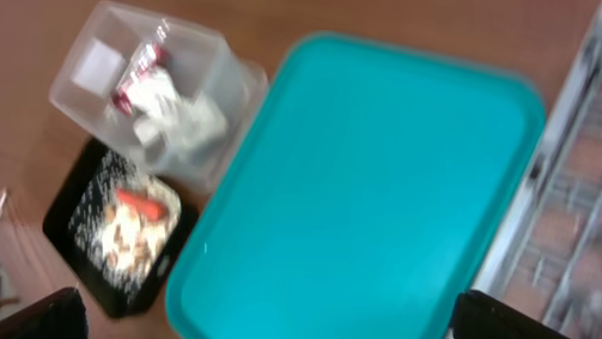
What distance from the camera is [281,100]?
51.4 cm

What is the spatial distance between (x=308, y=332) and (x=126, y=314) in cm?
25.7

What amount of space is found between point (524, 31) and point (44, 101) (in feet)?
2.759

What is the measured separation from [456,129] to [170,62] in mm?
462

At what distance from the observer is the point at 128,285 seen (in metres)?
0.535

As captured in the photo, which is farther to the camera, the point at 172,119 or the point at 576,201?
the point at 172,119

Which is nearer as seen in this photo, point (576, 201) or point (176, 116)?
point (576, 201)

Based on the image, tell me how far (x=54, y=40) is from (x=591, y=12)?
33.62 inches

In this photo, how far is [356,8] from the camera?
20.04 inches

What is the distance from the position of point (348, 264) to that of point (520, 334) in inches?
13.56

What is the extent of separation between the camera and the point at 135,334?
0.507 m

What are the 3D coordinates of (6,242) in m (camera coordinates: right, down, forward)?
(-0.581, 0.144, 0.716)

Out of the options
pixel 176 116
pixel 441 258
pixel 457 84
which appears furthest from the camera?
pixel 176 116

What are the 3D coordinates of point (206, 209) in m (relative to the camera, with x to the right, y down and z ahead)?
(-0.124, 0.052, 0.500)

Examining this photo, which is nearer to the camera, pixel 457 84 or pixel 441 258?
pixel 441 258

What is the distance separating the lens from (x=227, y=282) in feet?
1.539

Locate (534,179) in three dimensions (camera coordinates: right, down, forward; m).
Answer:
(0.164, 0.007, 0.286)

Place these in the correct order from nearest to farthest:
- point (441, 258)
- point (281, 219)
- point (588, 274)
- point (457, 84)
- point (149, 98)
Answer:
point (588, 274), point (441, 258), point (457, 84), point (281, 219), point (149, 98)

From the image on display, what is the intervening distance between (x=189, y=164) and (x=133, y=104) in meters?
0.186

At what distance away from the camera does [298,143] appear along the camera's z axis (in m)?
0.485

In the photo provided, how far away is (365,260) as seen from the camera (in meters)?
0.406

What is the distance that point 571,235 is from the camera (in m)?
0.334

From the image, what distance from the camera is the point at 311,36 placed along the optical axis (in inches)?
20.79
